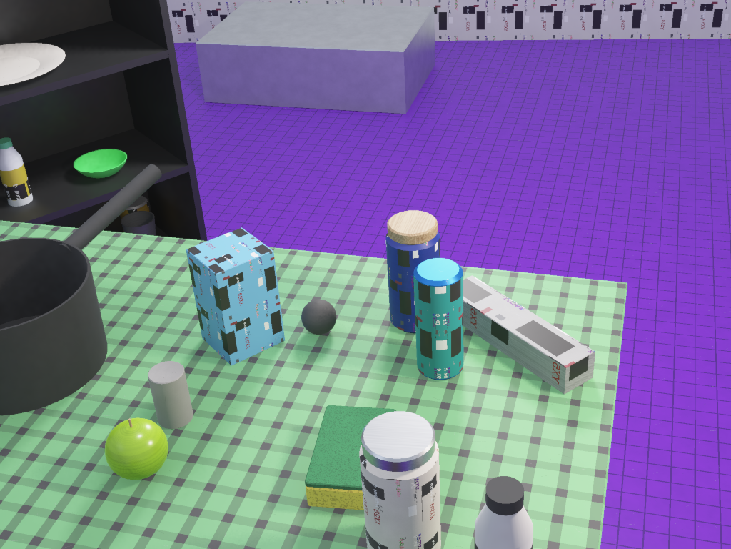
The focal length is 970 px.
distance from camera to the jar at column 403, row 256? [inches] Digits only.
43.7
Estimate how far from the lens the cylinder at column 170, row 394 is. [inches] Digits only.
40.4
Find the depth of the sponge at column 339, row 458. [inches] Digits only.
37.5
What's the camera depth reading for the ball at column 318, row 317? [inches] Digits only.
45.5
